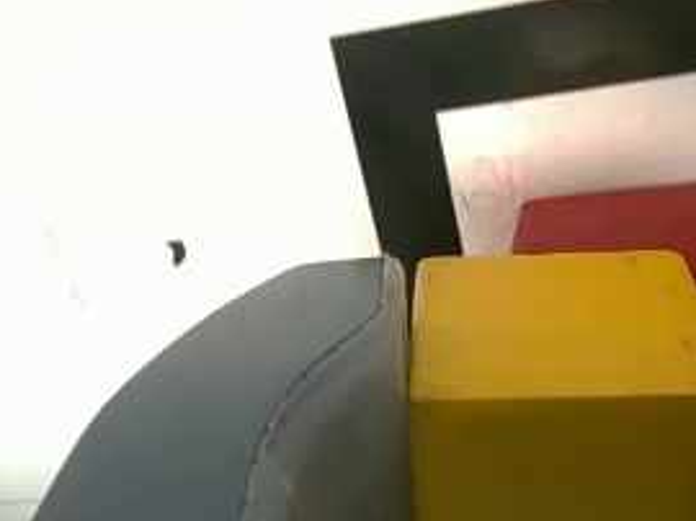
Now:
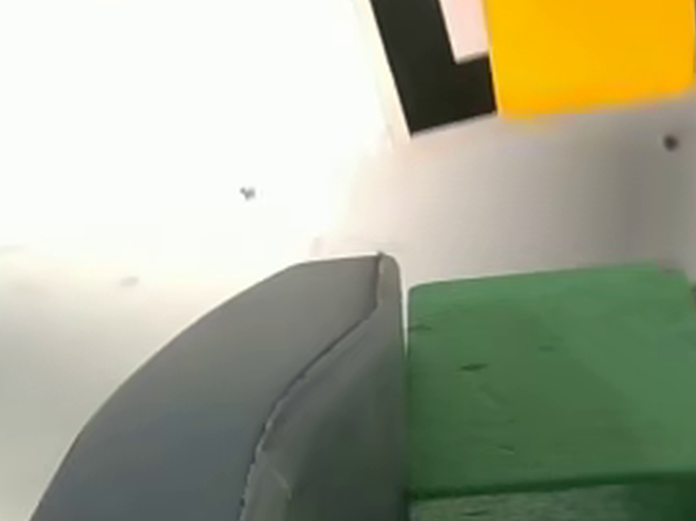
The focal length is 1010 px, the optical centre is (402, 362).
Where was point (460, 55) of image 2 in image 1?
hidden
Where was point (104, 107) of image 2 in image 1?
[94, 387]
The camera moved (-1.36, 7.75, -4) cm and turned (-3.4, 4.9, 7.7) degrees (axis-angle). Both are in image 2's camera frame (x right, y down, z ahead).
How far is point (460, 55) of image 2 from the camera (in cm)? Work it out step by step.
Match in image 1: hidden, so can't triangulate
Depth ≈ 28.0 cm
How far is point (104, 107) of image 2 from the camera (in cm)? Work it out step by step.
Match in image 1: (94, 387)
Lens distortion: small
Without the rotation = (94, 387) rotated by (3.4, -4.9, -7.7) degrees = (0, 375)
Parallax in y = 375 - 107 = 268 px
Pixels from centre = 375 - 362 = 13 px
Depth = (focal length × move down - pixels from centre × move ahead) / parallax = (1010 × 7.75 - 13 × (-4)) / 268 = (7827.5 - (-52)) / 268 = 7879.5 / 268 = 29.4 cm
